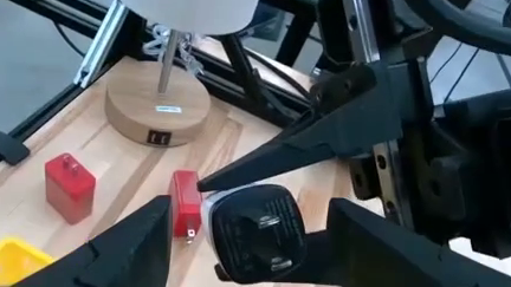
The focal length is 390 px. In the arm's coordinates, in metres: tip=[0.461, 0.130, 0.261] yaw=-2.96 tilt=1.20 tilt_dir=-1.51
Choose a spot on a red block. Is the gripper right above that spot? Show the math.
Red block: at (69, 180)
Spot straight below the gripper: (231, 249)
Gap right in the picture ≈ -0.092 m
Gap up in the picture ≈ 0.176 m
Picture right, in the arm's axes = (cos(yaw), sin(yaw)) = (cos(-2.96), sin(-2.96)) = (-0.984, -0.181)
Picture up, in the arm's axes = (-sin(yaw), cos(yaw)) = (0.181, -0.984)
Move = gap right * picture right + gap up * picture up = -0.092 * (-0.984, -0.181) + 0.176 * (0.181, -0.984) = (0.122, -0.157) m
Target = tip + move = (0.461, 0.130) + (0.122, -0.157) = (0.583, -0.027) m
Distance to move = sqrt(0.122^2 + (-0.157)^2) = 0.199 m
Lined up (within 0.02 m)? 0.199 >= 0.02, so no
